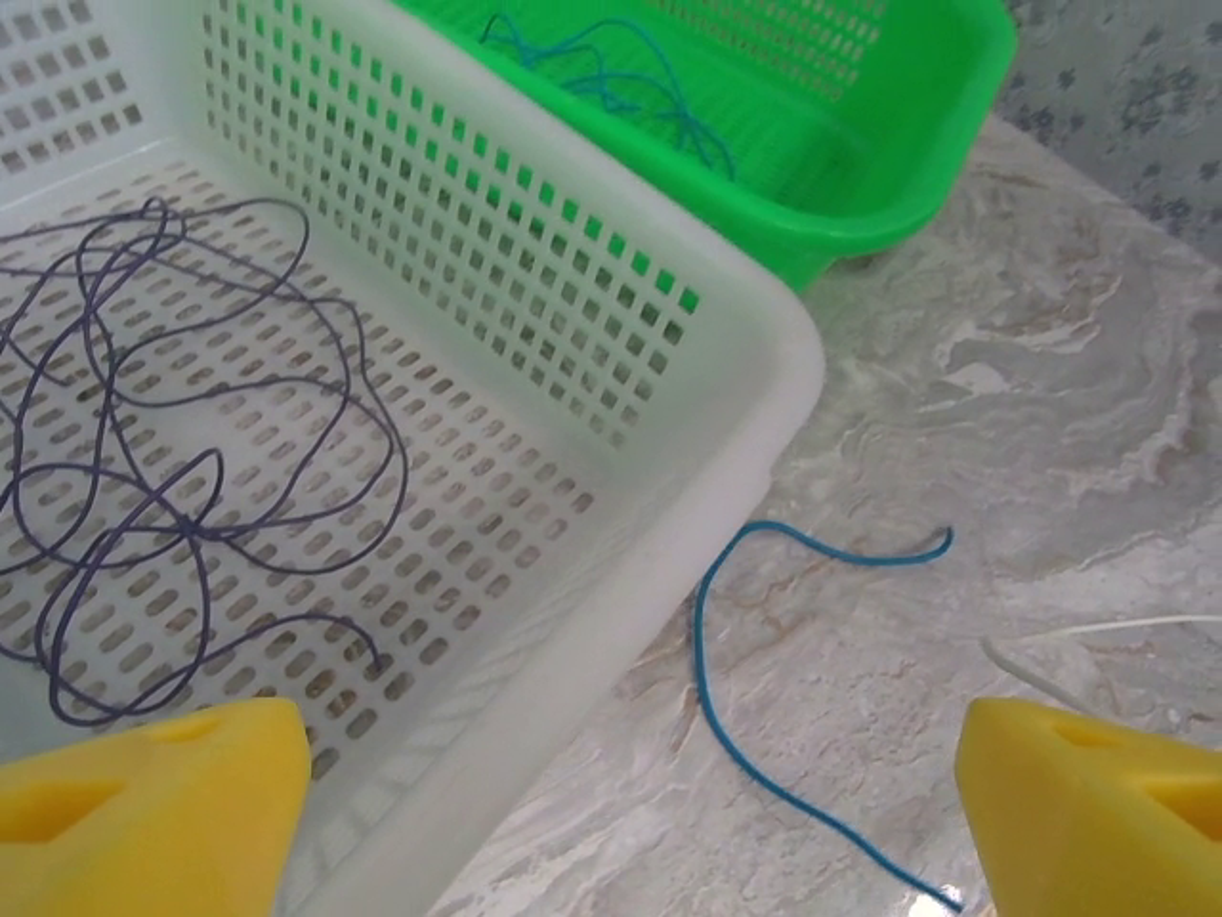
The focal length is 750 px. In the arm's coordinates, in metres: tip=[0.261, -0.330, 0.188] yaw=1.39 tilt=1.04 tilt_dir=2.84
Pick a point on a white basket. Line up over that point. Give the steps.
White basket: at (745, 344)
Where the gripper would land: (524, 866)
Gap right in the picture: about 0.050 m
Gap up in the picture: about 0.136 m
Picture right, in the arm's axes = (cos(yaw), sin(yaw)) = (cos(1.39), sin(1.39)) = (0.180, 0.984)
Picture up, in the arm's axes = (-sin(yaw), cos(yaw)) = (-0.984, 0.180)
Move = gap right * picture right + gap up * picture up = 0.050 * (0.180, 0.984) + 0.136 * (-0.984, 0.180) = (-0.125, 0.074) m
Goal = tip + move = (0.261, -0.330) + (-0.125, 0.074) = (0.136, -0.256) m
Distance to move = sqrt((-0.125)^2 + 0.074^2) = 0.145 m
Lined up before the move (within 0.02 m)? 0.145 >= 0.02, so no
